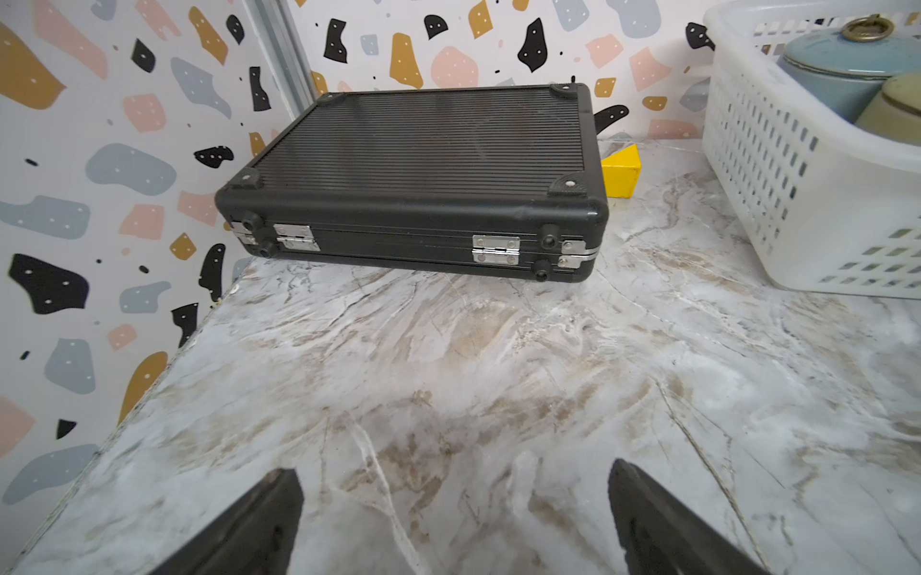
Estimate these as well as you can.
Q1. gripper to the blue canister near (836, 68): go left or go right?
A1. right

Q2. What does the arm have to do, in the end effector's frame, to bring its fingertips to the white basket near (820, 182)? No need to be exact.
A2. 19 centimeters right; 6 centimeters up; 12 centimeters forward

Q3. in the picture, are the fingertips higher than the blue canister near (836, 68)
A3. no

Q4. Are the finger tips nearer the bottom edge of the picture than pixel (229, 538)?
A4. no

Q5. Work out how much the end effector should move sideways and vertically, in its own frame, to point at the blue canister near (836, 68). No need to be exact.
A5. 25 centimeters right; 12 centimeters up

